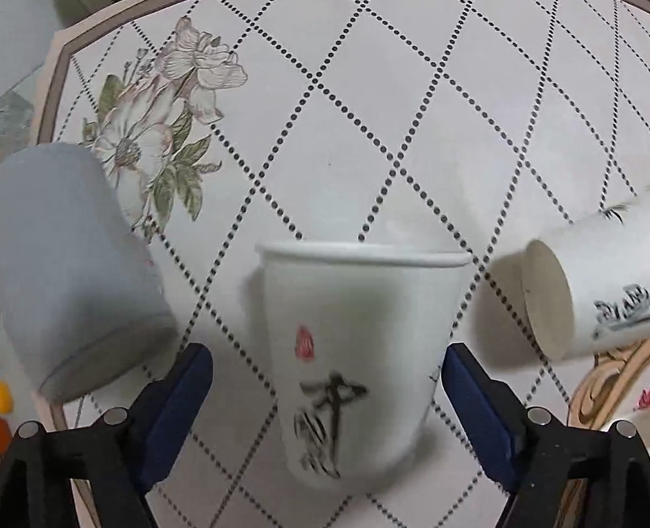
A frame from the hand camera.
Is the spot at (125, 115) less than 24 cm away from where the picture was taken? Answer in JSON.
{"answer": true}

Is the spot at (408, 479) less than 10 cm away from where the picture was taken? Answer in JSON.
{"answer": false}

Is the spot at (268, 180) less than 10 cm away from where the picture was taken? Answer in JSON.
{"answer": false}

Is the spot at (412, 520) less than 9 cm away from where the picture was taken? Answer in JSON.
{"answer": false}

